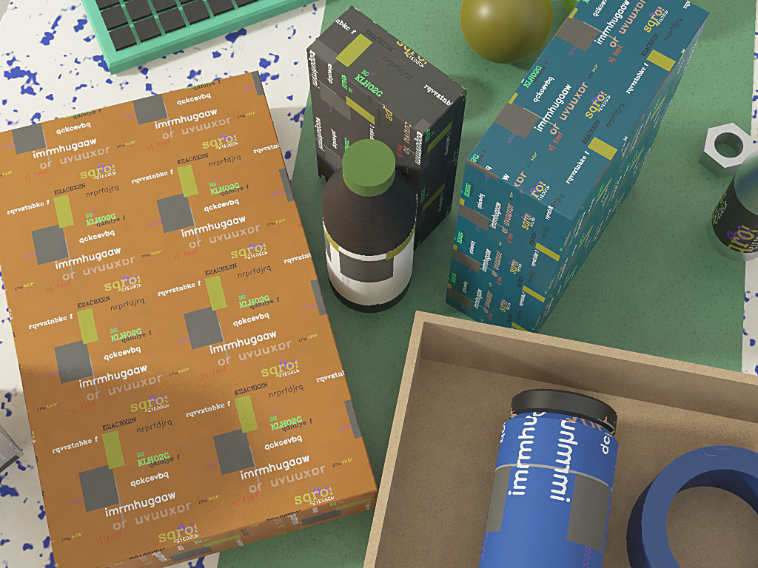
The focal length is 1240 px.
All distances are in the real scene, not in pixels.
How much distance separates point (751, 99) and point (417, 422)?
0.347m

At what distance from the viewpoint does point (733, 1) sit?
933 millimetres

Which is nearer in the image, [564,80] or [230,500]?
[564,80]

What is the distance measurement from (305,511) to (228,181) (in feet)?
0.739

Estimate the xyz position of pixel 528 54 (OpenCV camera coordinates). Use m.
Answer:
(0.106, -0.163, 0.879)

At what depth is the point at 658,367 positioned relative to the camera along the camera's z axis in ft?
2.460

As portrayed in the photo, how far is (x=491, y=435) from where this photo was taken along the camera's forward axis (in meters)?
0.805

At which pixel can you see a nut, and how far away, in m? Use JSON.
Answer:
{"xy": [730, 139], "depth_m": 0.880}

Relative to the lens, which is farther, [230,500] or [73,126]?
[73,126]

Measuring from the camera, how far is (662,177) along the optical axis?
2.880 ft

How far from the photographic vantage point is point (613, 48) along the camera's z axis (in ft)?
2.200

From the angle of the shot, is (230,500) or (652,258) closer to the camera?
(230,500)

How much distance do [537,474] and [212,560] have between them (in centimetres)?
21.5

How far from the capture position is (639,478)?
0.795 m

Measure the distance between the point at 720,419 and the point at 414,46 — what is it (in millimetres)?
347

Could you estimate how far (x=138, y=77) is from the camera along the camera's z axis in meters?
0.908

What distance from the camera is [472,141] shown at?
88.8 cm

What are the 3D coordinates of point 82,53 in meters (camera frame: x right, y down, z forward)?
(-0.220, -0.171, 0.915)
